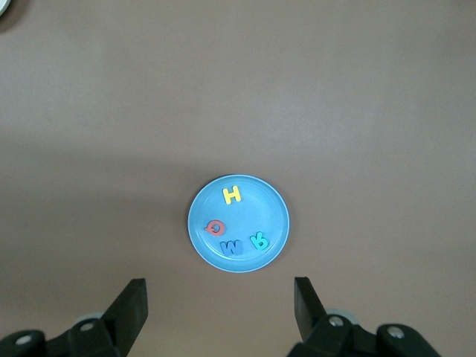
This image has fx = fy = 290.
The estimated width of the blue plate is 19.6 centimetres.
